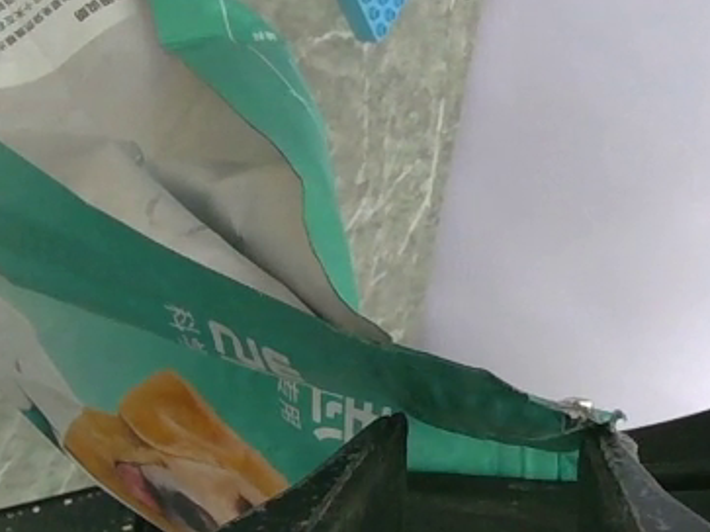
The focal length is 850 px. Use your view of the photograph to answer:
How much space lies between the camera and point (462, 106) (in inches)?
33.19

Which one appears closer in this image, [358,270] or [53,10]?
[53,10]

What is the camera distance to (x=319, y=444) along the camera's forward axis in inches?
7.49

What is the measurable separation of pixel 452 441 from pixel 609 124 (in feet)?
2.259

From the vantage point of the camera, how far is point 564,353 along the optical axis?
813 mm

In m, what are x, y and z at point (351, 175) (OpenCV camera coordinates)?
(0.000, -0.073, 0.706)

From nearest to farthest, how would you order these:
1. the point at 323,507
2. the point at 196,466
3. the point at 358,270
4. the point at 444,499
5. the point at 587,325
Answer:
the point at 323,507 < the point at 444,499 < the point at 196,466 < the point at 358,270 < the point at 587,325

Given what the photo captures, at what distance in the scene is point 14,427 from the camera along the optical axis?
489 mm

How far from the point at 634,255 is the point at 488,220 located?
15.7 centimetres

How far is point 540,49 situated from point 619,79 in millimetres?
88

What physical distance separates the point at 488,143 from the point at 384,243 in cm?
17.6

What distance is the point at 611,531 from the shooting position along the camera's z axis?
3.48 inches

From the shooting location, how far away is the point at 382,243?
30.12 inches

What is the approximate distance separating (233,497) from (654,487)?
0.481 ft

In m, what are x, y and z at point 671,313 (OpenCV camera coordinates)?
(0.298, 0.044, 0.759)

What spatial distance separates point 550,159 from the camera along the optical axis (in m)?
0.828

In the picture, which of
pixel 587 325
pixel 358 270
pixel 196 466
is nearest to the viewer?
pixel 196 466

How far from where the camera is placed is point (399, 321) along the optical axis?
82.1 cm

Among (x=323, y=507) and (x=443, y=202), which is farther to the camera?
(x=443, y=202)

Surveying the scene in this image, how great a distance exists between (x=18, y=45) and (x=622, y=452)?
0.195 meters

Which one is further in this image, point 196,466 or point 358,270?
point 358,270

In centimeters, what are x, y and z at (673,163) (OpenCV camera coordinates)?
(30.0, -9.9, 76.4)

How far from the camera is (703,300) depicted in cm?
74.5
